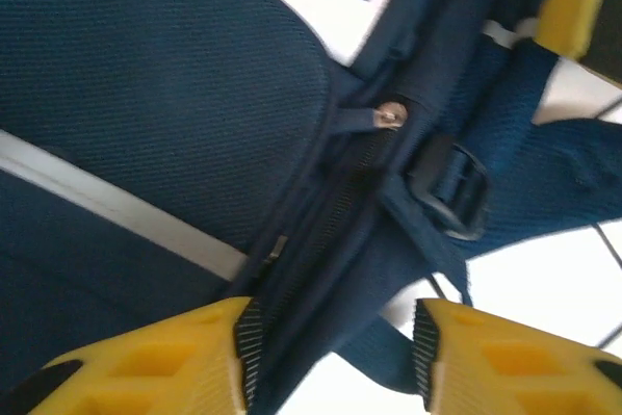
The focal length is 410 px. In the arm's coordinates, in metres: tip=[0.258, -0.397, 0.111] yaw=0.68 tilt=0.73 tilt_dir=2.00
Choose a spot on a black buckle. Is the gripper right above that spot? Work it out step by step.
Black buckle: at (452, 189)
Spot straight below the gripper: (301, 300)
Offset right in the picture ≈ 0.060 m
Offset up in the picture ≈ 0.042 m
Picture right, in the arm's axes = (cos(yaw), sin(yaw)) = (cos(0.68), sin(0.68)) = (0.778, 0.629)
Picture up, in the arm's axes = (-sin(yaw), cos(yaw)) = (-0.629, 0.778)
Move = offset right × picture right + offset up × picture up = 0.060 × (0.778, 0.629) + 0.042 × (-0.629, 0.778) = (0.020, 0.070) m
Goal = tip + move = (0.258, -0.397) + (0.020, 0.070) = (0.278, -0.327) m
Distance to move = √(0.020² + 0.070²) = 0.073 m
Lined up (within 0.02 m)? 0.073 ≥ 0.02, so no
